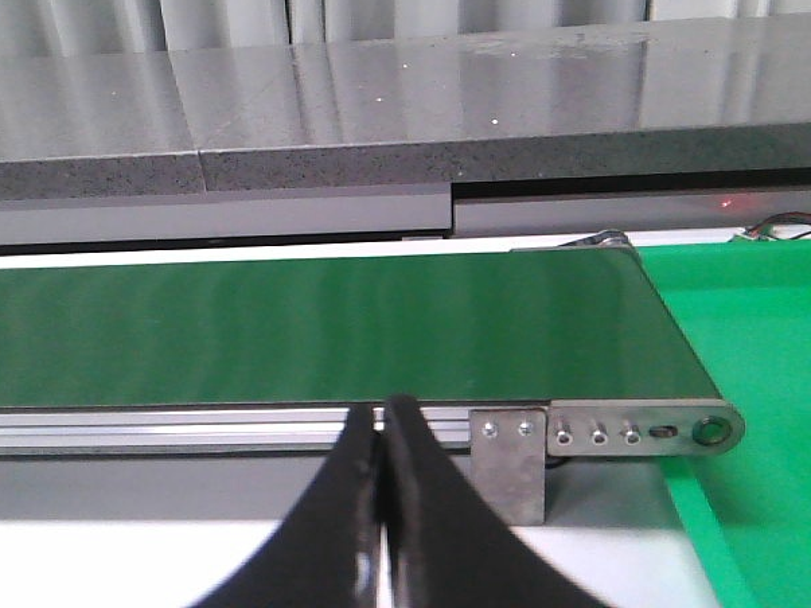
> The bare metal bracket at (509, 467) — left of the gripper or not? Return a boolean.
false
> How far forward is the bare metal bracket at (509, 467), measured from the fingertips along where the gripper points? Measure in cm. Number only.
15.7
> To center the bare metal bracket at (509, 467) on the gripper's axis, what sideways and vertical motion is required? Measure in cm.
right: 5.7, then down: 12.2
